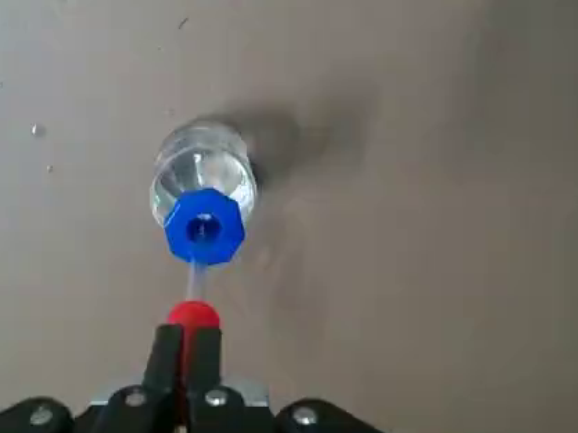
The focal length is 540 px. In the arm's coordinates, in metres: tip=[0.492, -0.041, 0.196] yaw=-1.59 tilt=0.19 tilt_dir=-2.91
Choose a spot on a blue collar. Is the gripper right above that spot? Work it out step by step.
Blue collar: at (201, 226)
Spot straight below the gripper: (192, 229)
Gap right in the image ≈ 0.004 m
Gap up in the image ≈ -0.002 m
Image right, in the arm's axes = (cos(yaw), sin(yaw)) = (cos(-1.59), sin(-1.59)) = (-0.019, -1.000)
Image up, in the arm's axes = (-sin(yaw), cos(yaw)) = (1.000, -0.019)
Move = gap right * image right + gap up * image up = 0.004 * (-0.019, -1.000) + (-0.002) * (1.000, -0.019) = (-0.002, -0.004) m
New position = tip + move = (0.492, -0.041) + (-0.002, -0.004) = (0.490, -0.045) m
Distance to move = sqrt((-0.002)^2 + (-0.004)^2) = 0.004 m
Lined up (within 0.02 m)? 0.004 < 0.02, so yes
